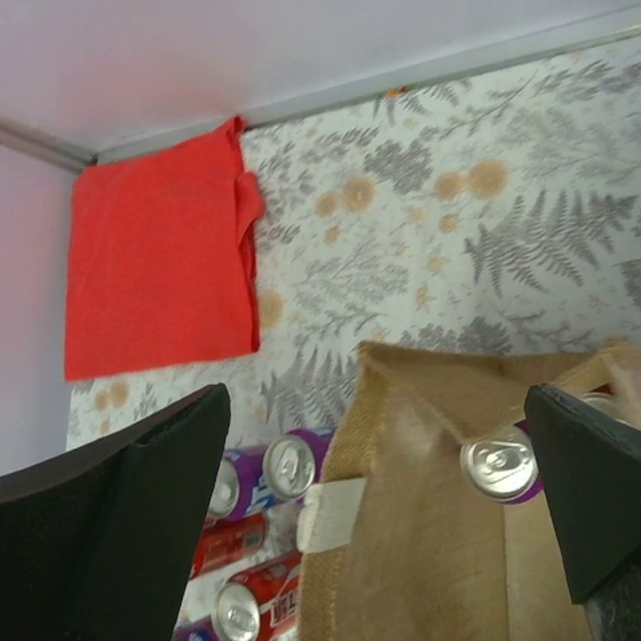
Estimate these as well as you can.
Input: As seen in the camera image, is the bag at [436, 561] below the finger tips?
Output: Yes.
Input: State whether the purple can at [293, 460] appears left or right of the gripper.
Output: Going by the photo, left.
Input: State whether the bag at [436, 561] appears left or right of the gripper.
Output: Going by the photo, right.
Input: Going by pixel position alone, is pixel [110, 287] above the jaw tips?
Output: Yes.
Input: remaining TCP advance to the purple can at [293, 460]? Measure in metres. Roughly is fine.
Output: 0.12 metres forward.
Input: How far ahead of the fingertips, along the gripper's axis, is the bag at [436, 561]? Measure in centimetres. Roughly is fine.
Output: About 3 centimetres.
